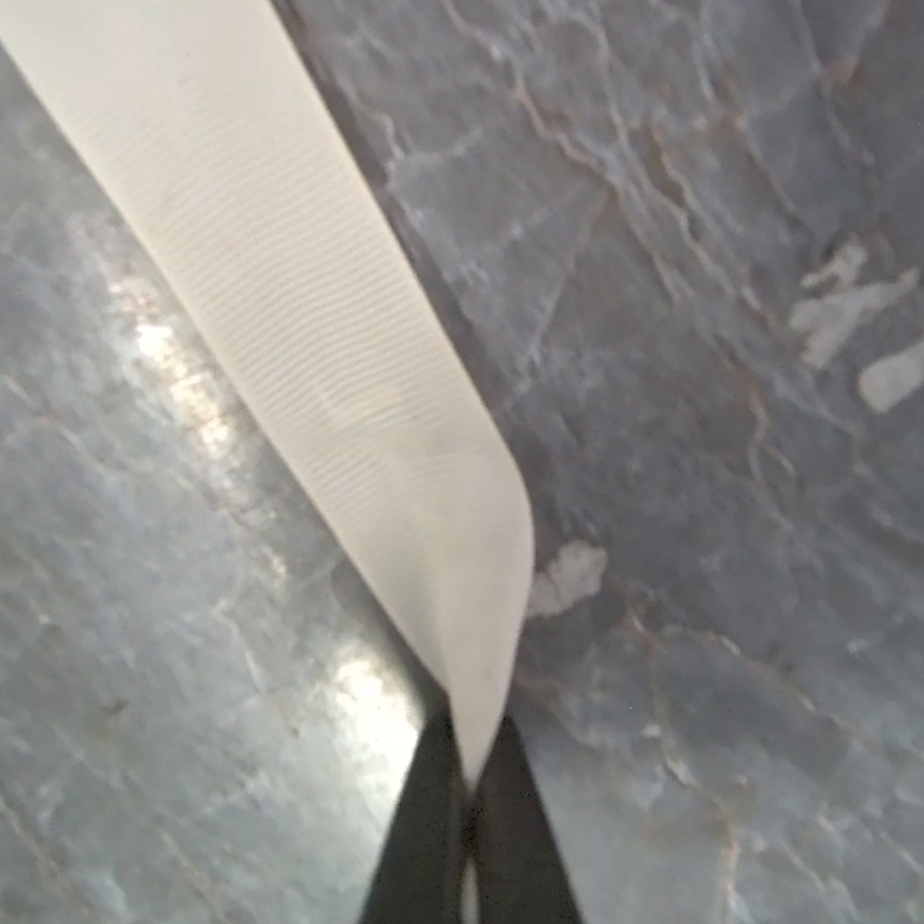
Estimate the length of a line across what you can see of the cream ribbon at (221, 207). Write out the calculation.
True span ≈ 2.5 cm
Edges: (149, 254), (339, 132)
Span in the image = √((339 − 149)² + (254 − 132)²) = 226 px
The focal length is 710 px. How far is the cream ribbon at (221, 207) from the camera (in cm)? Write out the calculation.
Distance from the camera = focal length × true span ÷ span in the image = 710 × 2.5 ÷ 226 = 7.9 cm
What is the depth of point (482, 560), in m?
0.089
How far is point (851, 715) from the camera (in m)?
0.094
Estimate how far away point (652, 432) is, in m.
0.084
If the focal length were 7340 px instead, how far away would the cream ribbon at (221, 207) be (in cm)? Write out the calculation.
Distance from the camera = focal length × true span ÷ span in the image = 7340 × 2.5 ÷ 226 = 81.2 cm
